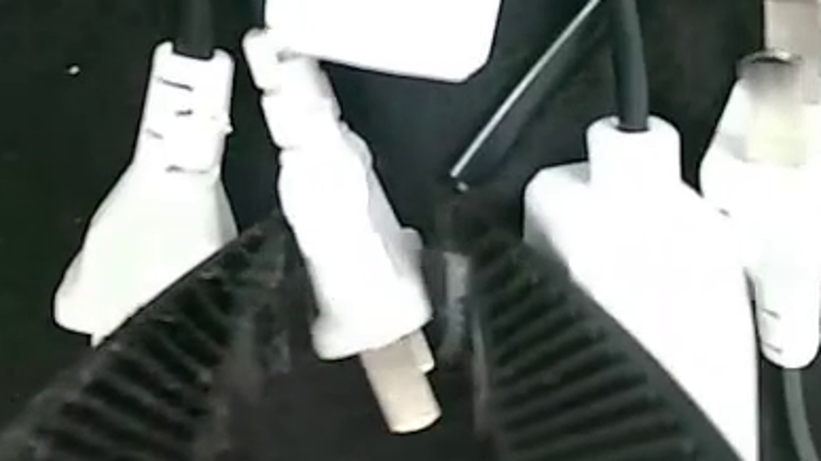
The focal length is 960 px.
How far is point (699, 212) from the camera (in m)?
0.115
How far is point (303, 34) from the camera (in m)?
0.093
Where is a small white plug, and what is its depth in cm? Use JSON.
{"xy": [360, 252], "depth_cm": 11.4}
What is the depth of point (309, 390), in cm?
14.4
